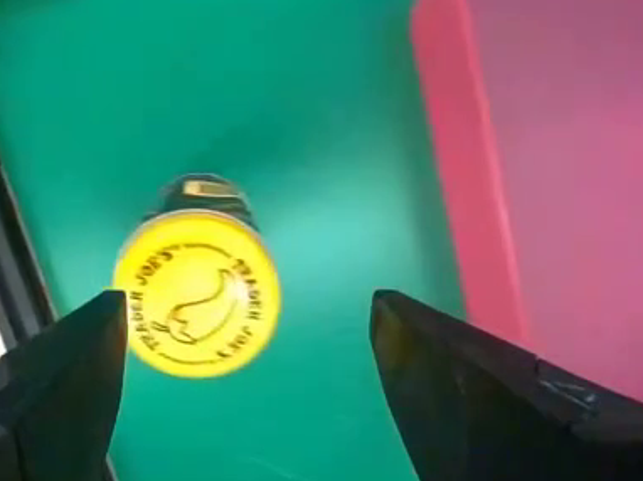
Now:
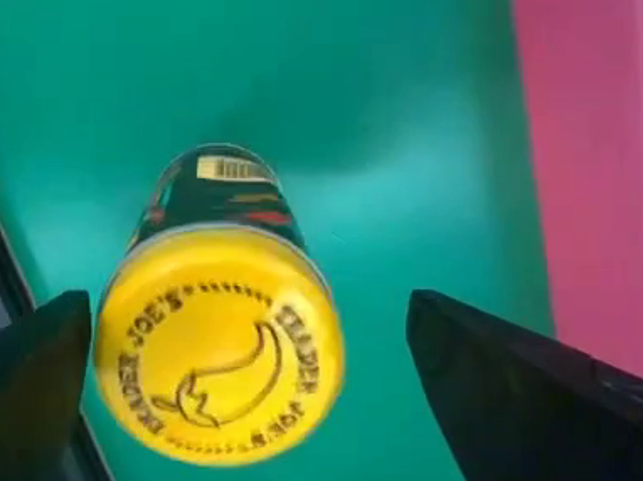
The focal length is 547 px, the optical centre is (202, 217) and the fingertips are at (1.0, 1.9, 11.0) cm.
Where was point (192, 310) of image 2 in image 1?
[178, 261]
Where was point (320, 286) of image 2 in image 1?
[264, 250]
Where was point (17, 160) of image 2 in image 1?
[43, 184]
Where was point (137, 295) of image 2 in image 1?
[141, 254]
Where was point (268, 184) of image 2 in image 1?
[237, 198]
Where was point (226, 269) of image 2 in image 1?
[201, 235]
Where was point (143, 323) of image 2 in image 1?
[147, 269]
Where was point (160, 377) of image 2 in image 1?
[157, 307]
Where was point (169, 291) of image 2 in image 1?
[164, 248]
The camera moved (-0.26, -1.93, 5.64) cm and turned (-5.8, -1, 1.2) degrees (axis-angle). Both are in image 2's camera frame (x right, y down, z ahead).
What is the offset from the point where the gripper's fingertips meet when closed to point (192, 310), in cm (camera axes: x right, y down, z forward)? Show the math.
Same point in image 1: (178, 261)
Lens distortion: small
With the camera's turn undone = (178, 261) rotated by (5.8, 1, -1.2) degrees = (188, 206)
Parallax in y = 206 - 310 = -104 px
Pixels from centre = 206 - 217 = -11 px
Depth = (focal length * move down - pixels from centre * move ahead) / parallax = (547 * (-1.93) - (-11) * 5.64) / (-104) = (-1055.71 - (-62.04)) / (-104) = -993.67 / (-104) = 9.6 cm
Right of the camera = (x - centre x) * depth / focal length = (192 - 202) * 9.6 / 547 = -0.2 cm
Down from the camera = (y - centre y) * depth / focal length = (310 - 217) * 9.6 / 547 = 1.6 cm
Offset = (right, down, depth) - fingertips = (-0.2, 1.6, 9.6) - (1.0, 1.9, 11.0) = (-1.2, -0.3, -1.4) cm
Is that point where the fingertips would close? yes
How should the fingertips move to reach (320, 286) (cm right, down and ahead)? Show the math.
Same point in image 1: (264, 250)
Lens distortion: small
With the camera's turn undone = (264, 250) rotated by (5.8, 1, -1.2) degrees = (274, 193)
Parallax in y = 193 - 286 = -93 px
Pixels from centre = 193 - 217 = -24 px
Depth = (focal length * move down - pixels from centre * move ahead) / parallax = (547 * (-1.93) - (-24) * 5.64) / (-93) = (-1055.71 - (-135.36)) / (-93) = -920.35 / (-93) = 9.9 cm
Right of the camera = (x - centre x) * depth / focal length = (320 - 202) * 9.9 / 547 = 2.1 cm
Down from the camera = (y - centre y) * depth / focal length = (286 - 217) * 9.9 / 547 = 1.2 cm
Offset = (right, down, depth) - fingertips = (2.1, 1.2, 9.9) - (1.0, 1.9, 11.0) = (1.1, -0.7, -1.1) cm
Is that point where the fingertips would close? yes
